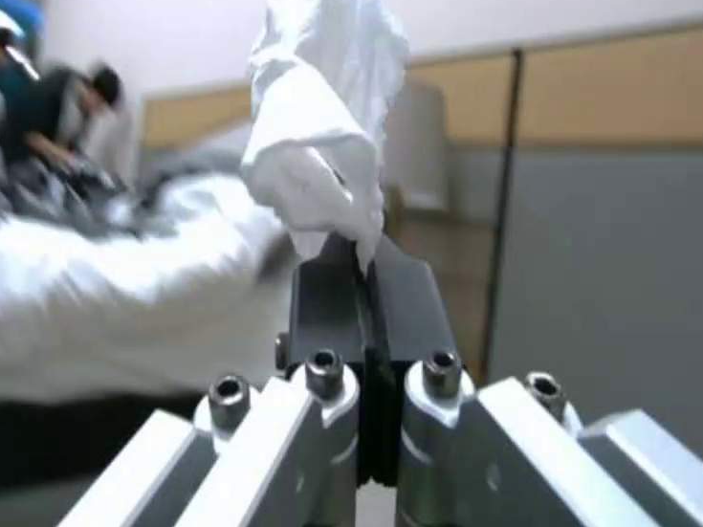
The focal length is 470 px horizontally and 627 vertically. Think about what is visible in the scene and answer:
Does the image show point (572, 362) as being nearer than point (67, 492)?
No

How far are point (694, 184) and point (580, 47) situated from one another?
14.86 inches

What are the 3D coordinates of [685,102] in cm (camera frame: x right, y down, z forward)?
(76.2, -27.6, 111.5)

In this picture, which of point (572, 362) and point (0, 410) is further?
point (572, 362)

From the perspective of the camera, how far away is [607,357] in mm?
1166

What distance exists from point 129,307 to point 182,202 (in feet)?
1.331

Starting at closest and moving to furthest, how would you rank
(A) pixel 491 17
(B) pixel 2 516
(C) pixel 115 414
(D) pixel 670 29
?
(B) pixel 2 516 → (C) pixel 115 414 → (D) pixel 670 29 → (A) pixel 491 17

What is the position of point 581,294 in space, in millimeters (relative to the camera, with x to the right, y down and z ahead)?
(574, 58, 1214)

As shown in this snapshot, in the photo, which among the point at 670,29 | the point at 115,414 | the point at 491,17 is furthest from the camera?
the point at 491,17

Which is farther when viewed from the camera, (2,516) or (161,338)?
(161,338)

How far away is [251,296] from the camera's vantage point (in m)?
1.141

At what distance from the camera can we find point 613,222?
1183mm

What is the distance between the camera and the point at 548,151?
1286mm

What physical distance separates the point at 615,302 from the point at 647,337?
86 millimetres

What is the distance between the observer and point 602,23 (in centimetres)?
126.4

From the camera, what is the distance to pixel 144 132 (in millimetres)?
2624

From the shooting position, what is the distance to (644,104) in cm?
116.5

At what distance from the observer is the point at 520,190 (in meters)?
1.320

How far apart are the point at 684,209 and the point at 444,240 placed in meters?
0.581

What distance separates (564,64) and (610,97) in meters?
0.137

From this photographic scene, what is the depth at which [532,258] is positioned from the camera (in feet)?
4.228

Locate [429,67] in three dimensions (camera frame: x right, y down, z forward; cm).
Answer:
(24.9, -47.2, 152.3)

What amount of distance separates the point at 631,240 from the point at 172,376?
1089 millimetres
